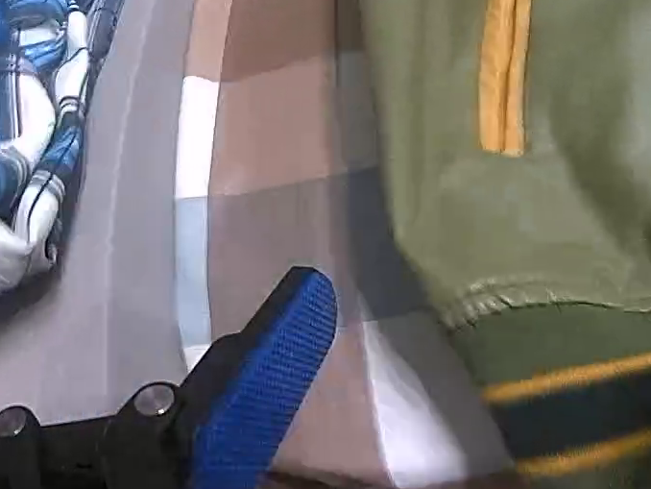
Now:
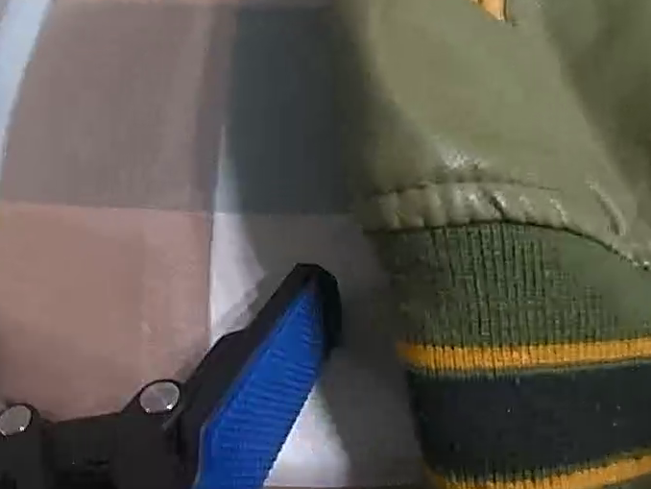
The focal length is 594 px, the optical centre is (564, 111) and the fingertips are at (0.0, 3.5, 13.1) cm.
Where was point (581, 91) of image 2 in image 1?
[585, 189]
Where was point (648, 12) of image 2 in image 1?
[637, 104]
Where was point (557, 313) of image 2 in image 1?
[573, 355]
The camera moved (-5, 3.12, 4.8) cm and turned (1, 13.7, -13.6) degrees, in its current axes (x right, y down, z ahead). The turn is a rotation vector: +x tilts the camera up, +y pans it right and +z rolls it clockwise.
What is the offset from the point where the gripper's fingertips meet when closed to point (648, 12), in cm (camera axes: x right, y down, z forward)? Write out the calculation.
Match in image 1: (637, 104)
Lens distortion: small
With the camera's turn undone = (637, 104) rotated by (-1, -13.7, 13.6) degrees = (494, 115)
Disparity in x = 494 - 648 = -154 px
Pixels from centre = 494 - 564 = -70 px
Depth = (focal length × move right - pixels from centre × move ahead) / disparity = (594 × (-5) - (-70) × 4.8) / (-154) = (-2970 - (-336)) / (-154) = -2634 / (-154) = 17.1 cm
Right of the camera = (x - centre x) × depth / focal length = (648 - 564) × 17.1 / 594 = 2.4 cm
Down from the camera = (y - centre y) × depth / focal length = (12 - 111) × 17.1 / 594 = -2.9 cm
Offset = (right, down, depth) - fingertips = (2.4, -2.9, 17.1) - (0.0, 3.5, 13.1) = (2.4, -6.4, 4.0) cm
Between the fingers? no
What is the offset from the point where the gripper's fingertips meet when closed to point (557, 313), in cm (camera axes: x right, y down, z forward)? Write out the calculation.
Match in image 1: (573, 355)
Lens distortion: noticeable, but triangulation still works here
With the camera's turn undone = (573, 355) rotated by (-1, -13.7, 13.6) degrees = (367, 354)
Disparity in x = 367 - 557 = -190 px
Pixels from centre = 367 - 564 = -197 px
Depth = (focal length × move right - pixels from centre × move ahead) / disparity = (594 × (-5) - (-197) × 4.8) / (-190) = (-2970 - (-945.6)) / (-190) = -2024.4 / (-190) = 10.7 cm
Right of the camera ≈ -0.1 cm
Down from the camera ≈ 3.8 cm
Offset = (right, down, depth) - fingertips = (-0.1, 3.8, 10.7) - (0.0, 3.5, 13.1) = (-0.1, 0.3, -2.4) cm
Between the fingers? yes
